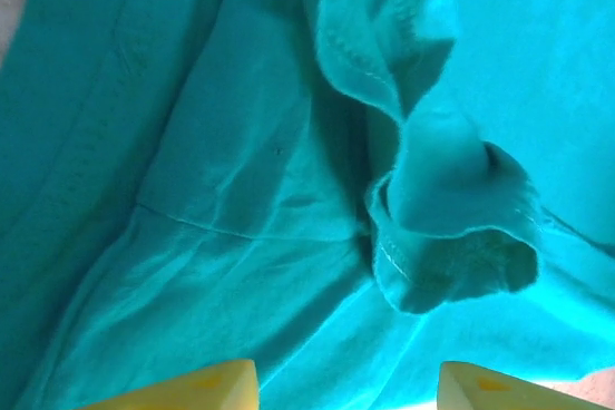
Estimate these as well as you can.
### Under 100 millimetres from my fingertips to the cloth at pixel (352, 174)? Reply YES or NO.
YES

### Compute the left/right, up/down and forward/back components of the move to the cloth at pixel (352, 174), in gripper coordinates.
right 1 millimetre, up 23 millimetres, forward 65 millimetres

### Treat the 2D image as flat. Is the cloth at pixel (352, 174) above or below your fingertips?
above

